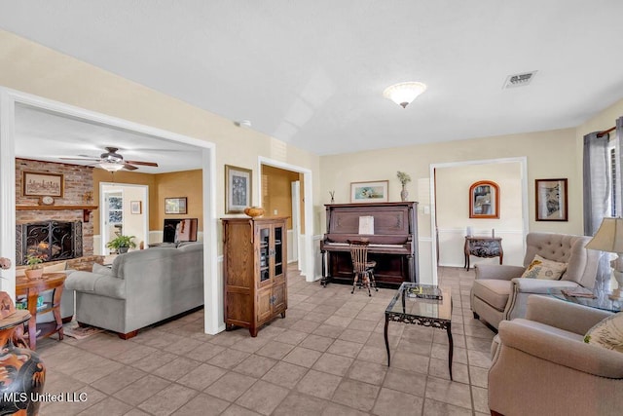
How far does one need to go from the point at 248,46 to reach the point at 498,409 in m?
2.82

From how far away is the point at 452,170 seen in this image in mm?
6449

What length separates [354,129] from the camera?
13.2 ft

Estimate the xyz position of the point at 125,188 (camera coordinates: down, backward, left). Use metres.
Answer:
(-0.56, -8.21, 5.39)

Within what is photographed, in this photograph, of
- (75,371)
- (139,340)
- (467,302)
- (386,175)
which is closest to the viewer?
(75,371)

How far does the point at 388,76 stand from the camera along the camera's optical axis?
243cm

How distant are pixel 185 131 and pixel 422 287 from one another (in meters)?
3.08

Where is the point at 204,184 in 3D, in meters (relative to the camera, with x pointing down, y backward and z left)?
(-0.27, -3.28, 1.23)

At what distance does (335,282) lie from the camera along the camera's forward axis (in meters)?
5.35

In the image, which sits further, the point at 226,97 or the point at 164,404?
the point at 226,97

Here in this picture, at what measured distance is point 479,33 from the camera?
1.84m

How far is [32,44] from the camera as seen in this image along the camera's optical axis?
6.18 feet

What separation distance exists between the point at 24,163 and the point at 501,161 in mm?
8524

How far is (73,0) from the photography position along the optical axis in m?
1.52

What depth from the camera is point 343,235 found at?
206 inches

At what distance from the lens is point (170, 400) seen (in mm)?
2051

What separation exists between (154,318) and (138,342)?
362 millimetres

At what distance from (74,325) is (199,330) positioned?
1598 mm

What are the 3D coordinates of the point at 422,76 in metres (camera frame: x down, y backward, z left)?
(-1.13, -2.44, -0.96)

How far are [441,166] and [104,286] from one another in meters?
5.12

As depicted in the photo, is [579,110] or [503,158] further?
[503,158]

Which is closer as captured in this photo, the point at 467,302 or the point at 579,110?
the point at 579,110

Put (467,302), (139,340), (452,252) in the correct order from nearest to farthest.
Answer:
(139,340) → (467,302) → (452,252)
